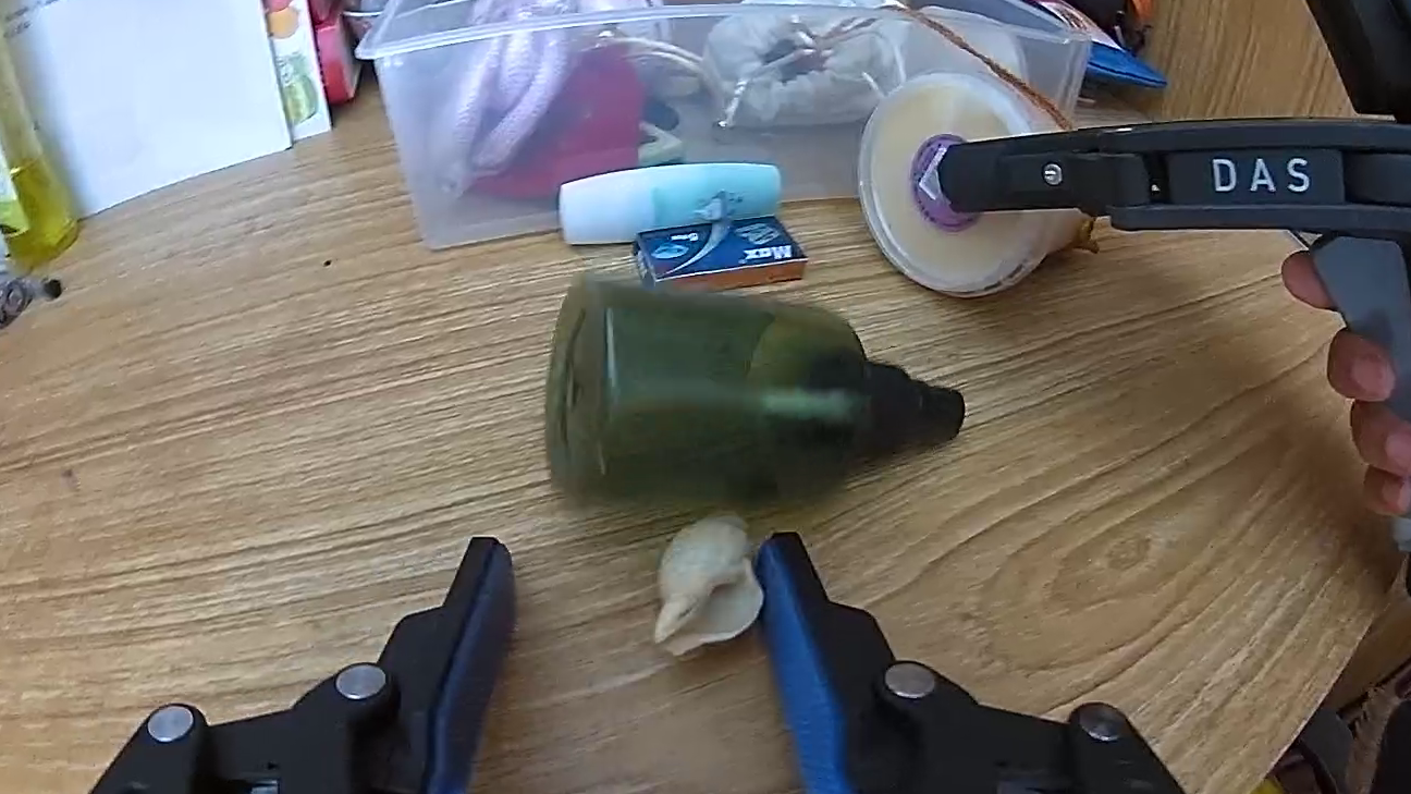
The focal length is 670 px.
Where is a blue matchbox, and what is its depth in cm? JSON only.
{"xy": [721, 257], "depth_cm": 19.6}
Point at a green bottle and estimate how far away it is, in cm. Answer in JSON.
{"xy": [726, 412], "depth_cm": 11.0}
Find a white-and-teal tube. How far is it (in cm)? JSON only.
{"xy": [669, 203], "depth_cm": 20.2}
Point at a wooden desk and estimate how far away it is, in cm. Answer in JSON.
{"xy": [204, 466], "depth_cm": 14.8}
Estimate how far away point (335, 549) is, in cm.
13.2
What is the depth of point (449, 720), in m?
0.072
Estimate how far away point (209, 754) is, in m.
0.060
